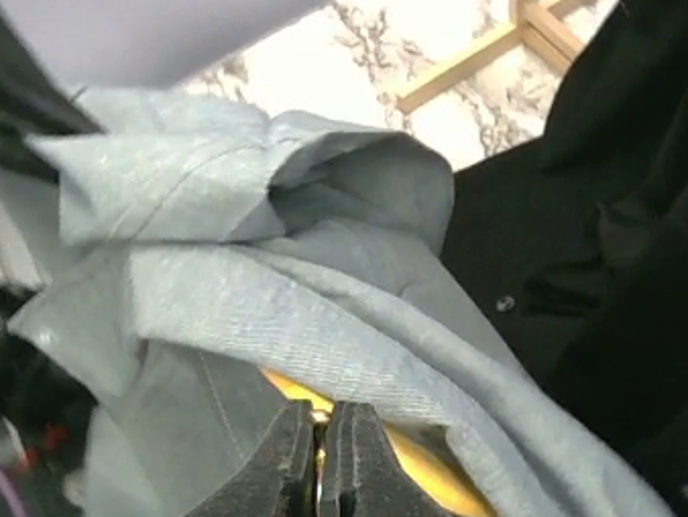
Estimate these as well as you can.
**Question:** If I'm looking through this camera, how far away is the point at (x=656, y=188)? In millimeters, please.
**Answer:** approximately 446 millimeters

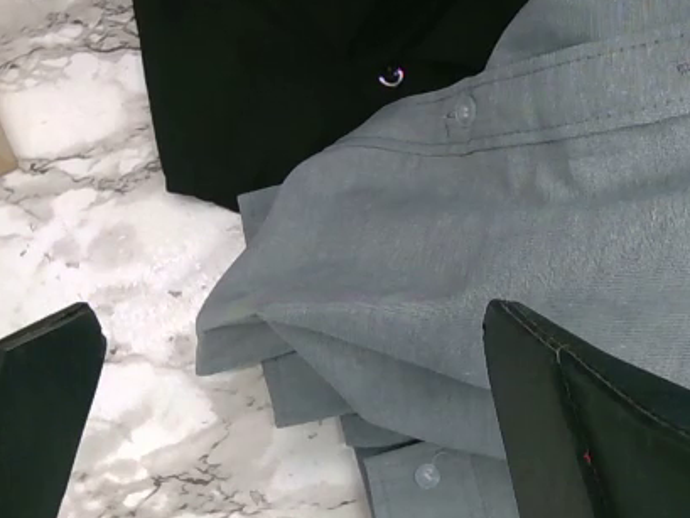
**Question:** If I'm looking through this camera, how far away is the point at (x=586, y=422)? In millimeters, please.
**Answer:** approximately 96 millimeters

